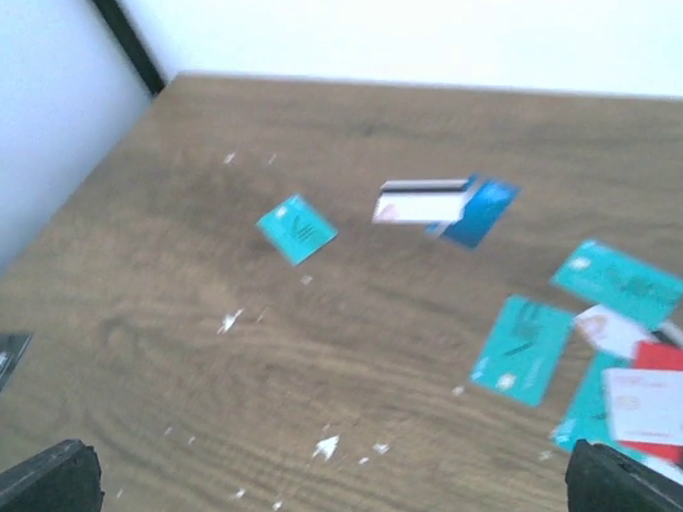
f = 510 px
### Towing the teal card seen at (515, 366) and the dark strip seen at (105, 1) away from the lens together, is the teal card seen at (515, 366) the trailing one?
yes

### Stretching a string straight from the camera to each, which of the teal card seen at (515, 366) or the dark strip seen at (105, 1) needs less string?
the teal card

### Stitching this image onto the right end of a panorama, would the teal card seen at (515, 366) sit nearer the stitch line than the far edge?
no

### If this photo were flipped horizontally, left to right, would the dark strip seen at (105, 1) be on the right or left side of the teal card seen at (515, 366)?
right

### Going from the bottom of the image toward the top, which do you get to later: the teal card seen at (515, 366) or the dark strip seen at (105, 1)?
the dark strip

